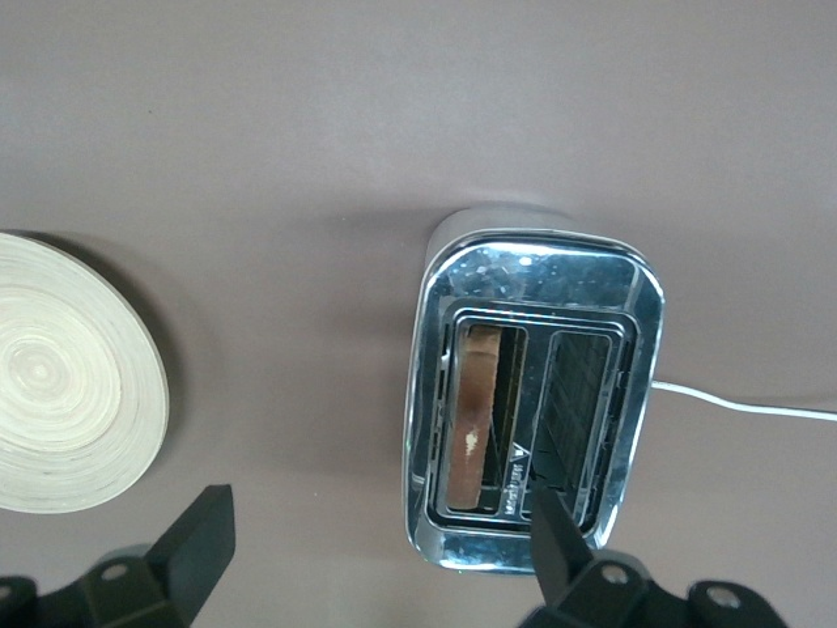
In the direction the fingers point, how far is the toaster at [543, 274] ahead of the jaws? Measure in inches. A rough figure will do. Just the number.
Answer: 6
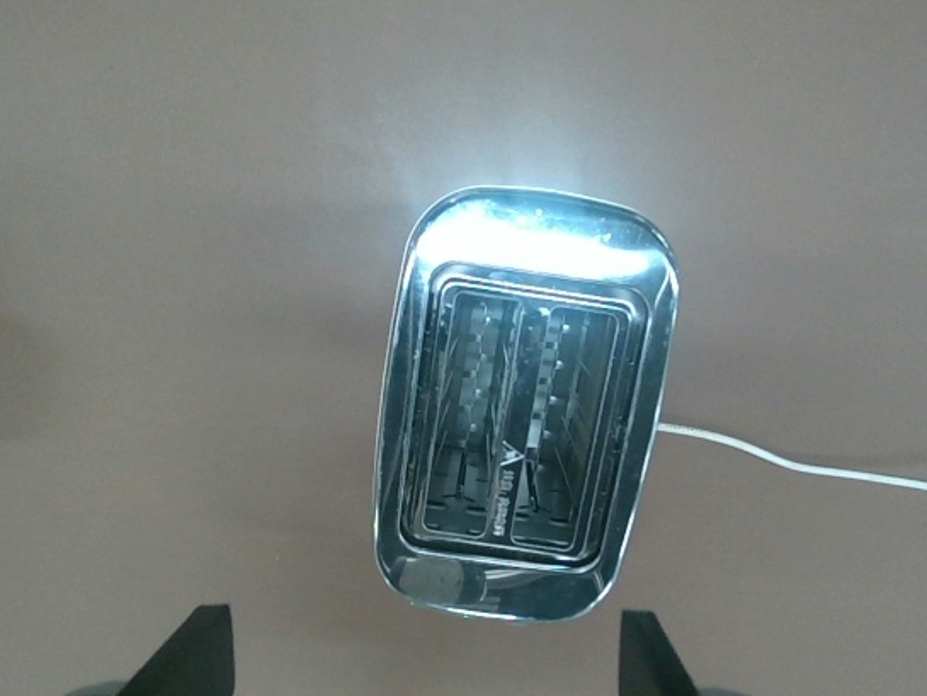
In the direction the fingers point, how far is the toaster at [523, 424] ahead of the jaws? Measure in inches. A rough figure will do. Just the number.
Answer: 8
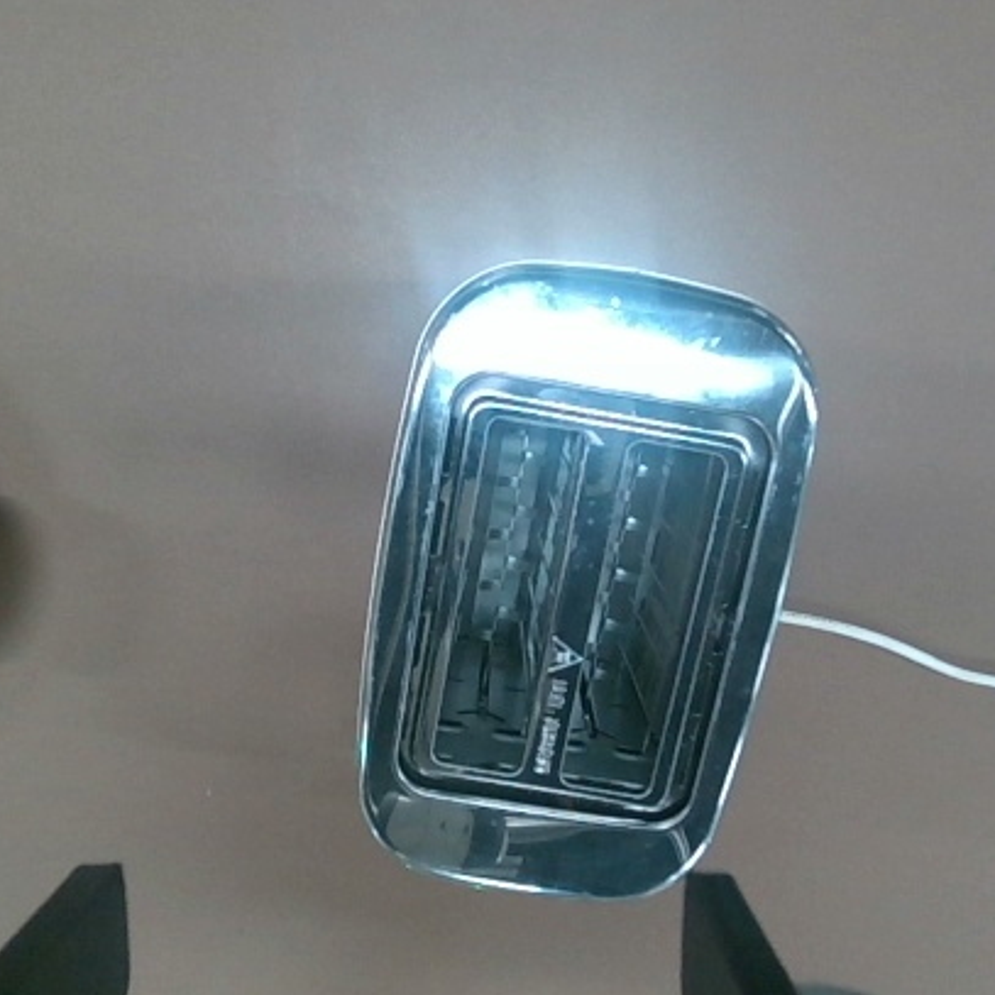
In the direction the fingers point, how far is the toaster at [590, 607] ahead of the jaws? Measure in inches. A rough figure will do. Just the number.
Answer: 8
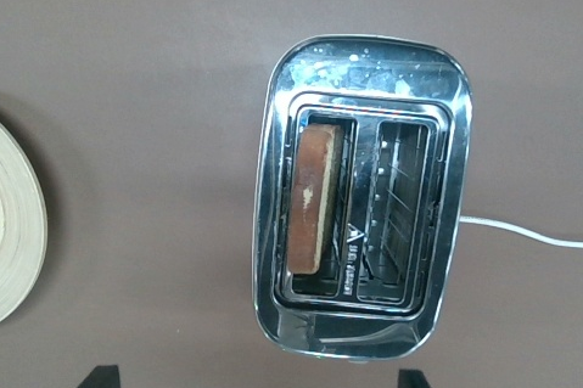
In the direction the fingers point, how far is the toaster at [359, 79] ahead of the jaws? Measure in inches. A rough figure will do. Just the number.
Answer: 7
